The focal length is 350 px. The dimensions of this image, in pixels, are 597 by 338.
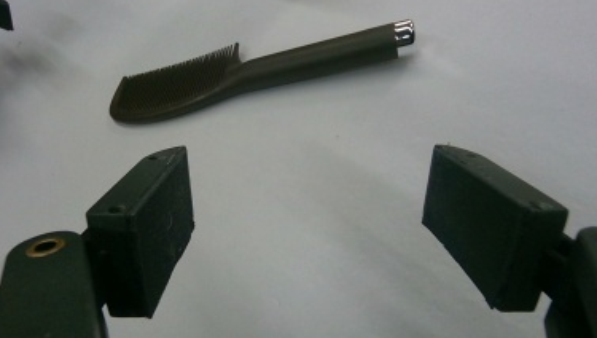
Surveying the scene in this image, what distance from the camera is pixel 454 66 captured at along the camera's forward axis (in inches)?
7.34

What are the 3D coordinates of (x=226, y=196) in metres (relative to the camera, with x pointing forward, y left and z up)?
(0.189, 0.040, -0.015)

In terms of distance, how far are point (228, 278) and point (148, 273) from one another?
9.9cm

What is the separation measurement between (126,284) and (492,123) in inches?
6.43

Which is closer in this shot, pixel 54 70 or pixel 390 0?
pixel 390 0

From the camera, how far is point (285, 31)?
241mm

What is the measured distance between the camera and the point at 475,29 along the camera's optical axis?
0.19 metres

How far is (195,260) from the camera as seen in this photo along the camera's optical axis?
0.18m

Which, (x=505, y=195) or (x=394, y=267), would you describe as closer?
(x=505, y=195)

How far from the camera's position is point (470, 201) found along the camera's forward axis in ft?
0.28

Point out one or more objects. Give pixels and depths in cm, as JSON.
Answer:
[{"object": "whole comb", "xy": [258, 69], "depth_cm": 21.1}]

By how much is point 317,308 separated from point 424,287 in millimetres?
44

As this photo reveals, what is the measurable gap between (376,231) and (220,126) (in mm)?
117

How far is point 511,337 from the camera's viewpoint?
12.2cm

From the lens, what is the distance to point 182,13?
0.956 feet

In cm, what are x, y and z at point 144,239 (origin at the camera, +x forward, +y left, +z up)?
(7.0, 3.2, -1.5)

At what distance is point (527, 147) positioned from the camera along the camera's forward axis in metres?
0.15

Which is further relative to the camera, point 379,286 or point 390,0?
point 390,0
